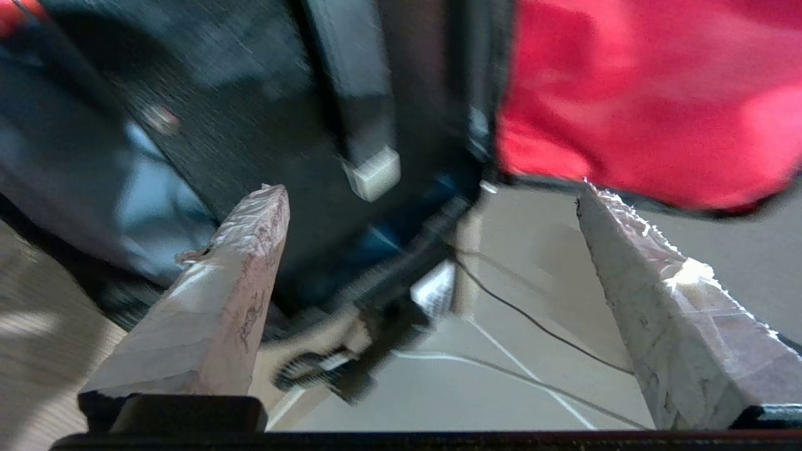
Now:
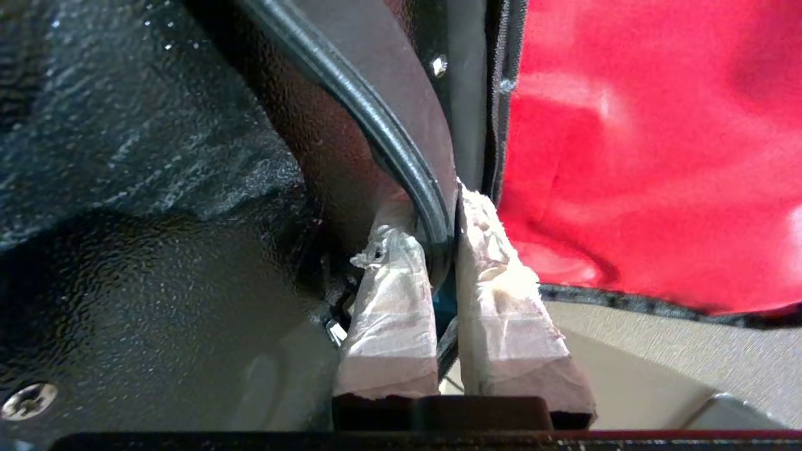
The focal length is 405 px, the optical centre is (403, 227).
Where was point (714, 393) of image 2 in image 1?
hidden
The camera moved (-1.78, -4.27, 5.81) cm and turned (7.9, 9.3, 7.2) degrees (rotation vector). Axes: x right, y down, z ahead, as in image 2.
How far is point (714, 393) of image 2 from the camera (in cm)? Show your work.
In image 1: hidden, so can't triangulate
Depth ≈ 29.0 cm
